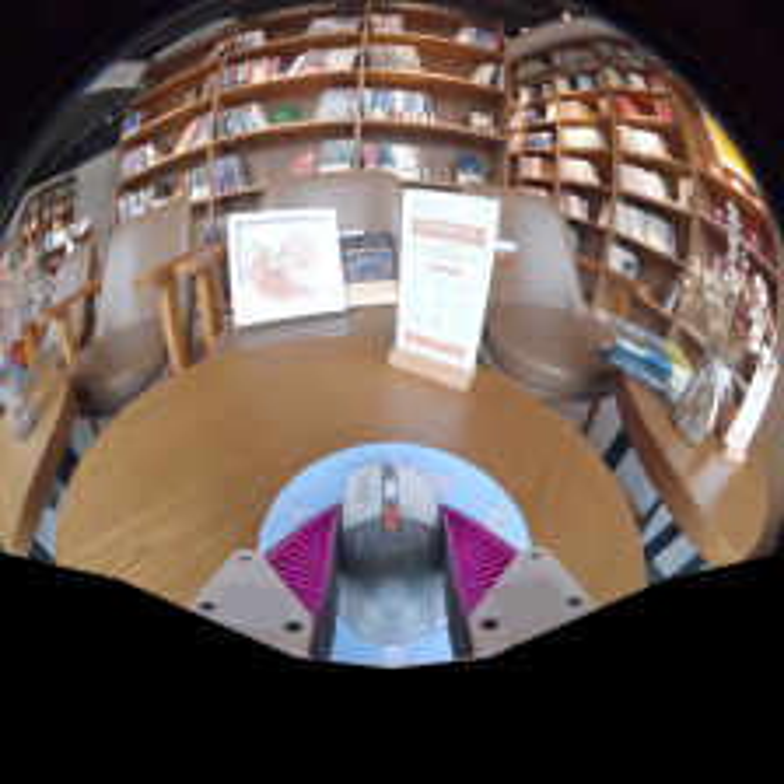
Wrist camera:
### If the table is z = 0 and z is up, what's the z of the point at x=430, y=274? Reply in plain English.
The point at x=430, y=274 is 4.8 in above the table.

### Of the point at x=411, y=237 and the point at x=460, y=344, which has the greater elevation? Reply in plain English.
The one that's higher is the point at x=411, y=237.

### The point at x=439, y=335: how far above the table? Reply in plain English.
Measured up from the table, the point at x=439, y=335 is at 2.1 in.

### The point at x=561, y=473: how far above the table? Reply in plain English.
Measured up from the table, the point at x=561, y=473 is at 0.0 in.

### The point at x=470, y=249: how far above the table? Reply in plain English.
Relative to the table, the height of the point at x=470, y=249 is 6.3 in.

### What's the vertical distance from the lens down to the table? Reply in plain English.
The camera is 8.3 in above the table.

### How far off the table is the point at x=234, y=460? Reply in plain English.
Relative to the table, the height of the point at x=234, y=460 is 0.0 in.

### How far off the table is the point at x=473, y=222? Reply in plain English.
The point at x=473, y=222 is 7.4 in above the table.

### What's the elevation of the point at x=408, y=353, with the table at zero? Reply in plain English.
The point at x=408, y=353 is 0.7 in above the table.

